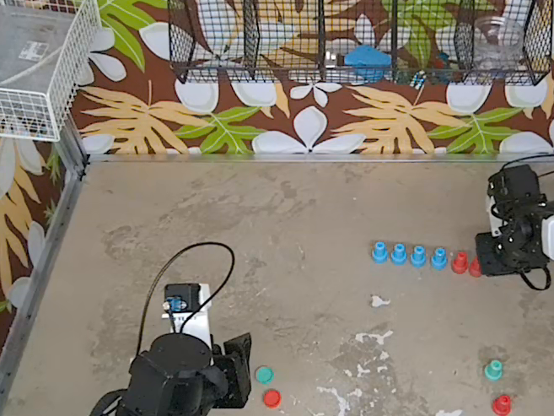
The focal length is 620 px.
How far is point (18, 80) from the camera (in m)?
0.830
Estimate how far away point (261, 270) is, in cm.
106.9
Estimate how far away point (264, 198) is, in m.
1.179
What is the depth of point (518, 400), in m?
0.920
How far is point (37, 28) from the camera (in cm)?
93.7
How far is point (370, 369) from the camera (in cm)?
95.1
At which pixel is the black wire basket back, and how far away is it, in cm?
(266, 16), 100.2 cm
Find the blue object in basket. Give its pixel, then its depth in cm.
(367, 62), 96.4 cm
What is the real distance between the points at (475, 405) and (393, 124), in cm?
55.8
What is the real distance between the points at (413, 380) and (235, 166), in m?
0.559
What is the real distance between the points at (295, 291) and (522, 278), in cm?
37.2
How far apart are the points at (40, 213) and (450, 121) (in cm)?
79.5
